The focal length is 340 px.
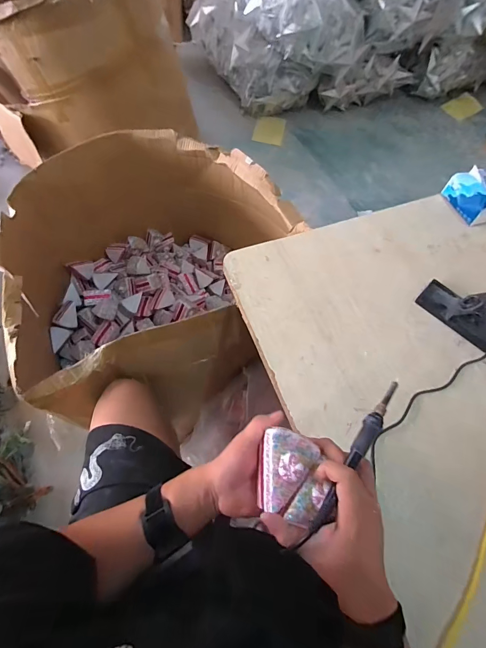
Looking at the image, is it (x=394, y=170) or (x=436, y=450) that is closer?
(x=436, y=450)

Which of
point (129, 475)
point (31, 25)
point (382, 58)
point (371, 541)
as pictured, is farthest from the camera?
point (382, 58)

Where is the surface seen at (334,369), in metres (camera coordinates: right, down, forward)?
(0.172, 0.084, 0.645)

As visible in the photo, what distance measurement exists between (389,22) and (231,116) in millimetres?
1010

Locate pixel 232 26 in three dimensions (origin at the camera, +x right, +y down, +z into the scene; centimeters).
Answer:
(-6.5, -184.8, 199.8)

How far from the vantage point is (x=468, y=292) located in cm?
71.0

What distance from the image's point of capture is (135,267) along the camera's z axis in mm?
1189

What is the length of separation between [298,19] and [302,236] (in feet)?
5.19

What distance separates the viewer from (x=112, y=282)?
3.869ft

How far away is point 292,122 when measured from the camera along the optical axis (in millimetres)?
2258

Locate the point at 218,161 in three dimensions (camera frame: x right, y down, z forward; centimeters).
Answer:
(-7.8, -52.4, 105.5)

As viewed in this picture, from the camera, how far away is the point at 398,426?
0.60 meters

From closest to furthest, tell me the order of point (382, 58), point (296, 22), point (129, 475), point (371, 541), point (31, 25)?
point (371, 541), point (129, 475), point (31, 25), point (296, 22), point (382, 58)

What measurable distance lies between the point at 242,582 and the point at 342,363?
38.2cm

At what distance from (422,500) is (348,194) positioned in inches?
65.19

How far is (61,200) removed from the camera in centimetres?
100.2

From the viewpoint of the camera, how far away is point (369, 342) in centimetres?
68.0

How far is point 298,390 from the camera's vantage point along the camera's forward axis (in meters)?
0.62

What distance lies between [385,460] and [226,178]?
95.7 cm

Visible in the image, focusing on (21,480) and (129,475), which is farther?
(21,480)

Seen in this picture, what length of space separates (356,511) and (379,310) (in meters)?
0.46

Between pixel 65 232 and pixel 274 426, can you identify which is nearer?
pixel 274 426

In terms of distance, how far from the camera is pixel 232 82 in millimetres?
2111
